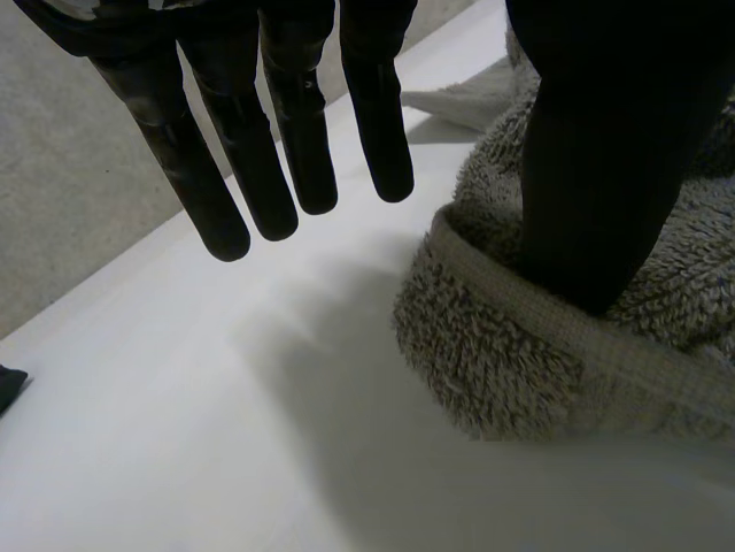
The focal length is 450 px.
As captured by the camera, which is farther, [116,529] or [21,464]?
[21,464]

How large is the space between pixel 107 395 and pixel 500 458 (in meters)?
0.21

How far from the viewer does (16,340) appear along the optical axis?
1.530 feet

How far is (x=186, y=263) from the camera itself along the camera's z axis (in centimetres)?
36.2

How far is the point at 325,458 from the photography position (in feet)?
0.44

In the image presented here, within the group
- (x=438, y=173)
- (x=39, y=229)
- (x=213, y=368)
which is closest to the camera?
(x=213, y=368)

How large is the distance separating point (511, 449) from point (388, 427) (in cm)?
3.6

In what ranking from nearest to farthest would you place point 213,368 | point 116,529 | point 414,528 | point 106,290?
point 414,528 → point 116,529 → point 213,368 → point 106,290

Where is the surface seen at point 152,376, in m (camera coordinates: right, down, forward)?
(-0.111, 0.050, 0.230)

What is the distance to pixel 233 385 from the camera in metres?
0.19

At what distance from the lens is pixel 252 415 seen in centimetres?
16.6

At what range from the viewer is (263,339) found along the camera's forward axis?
0.669ft

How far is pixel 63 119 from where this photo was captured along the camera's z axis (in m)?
0.51

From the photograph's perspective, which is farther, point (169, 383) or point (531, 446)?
point (169, 383)

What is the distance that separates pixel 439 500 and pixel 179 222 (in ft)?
1.61

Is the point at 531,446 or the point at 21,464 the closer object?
the point at 531,446

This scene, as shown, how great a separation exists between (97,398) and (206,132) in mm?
438

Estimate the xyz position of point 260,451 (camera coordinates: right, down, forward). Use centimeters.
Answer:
(-3.6, 5.7, 14.9)

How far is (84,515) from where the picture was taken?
0.17 metres

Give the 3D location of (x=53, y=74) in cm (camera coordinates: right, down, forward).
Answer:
(-35.2, -23.0, 49.9)

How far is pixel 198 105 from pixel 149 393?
0.47 meters

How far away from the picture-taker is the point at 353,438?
0.14m

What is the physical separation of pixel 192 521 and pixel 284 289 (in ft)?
0.39
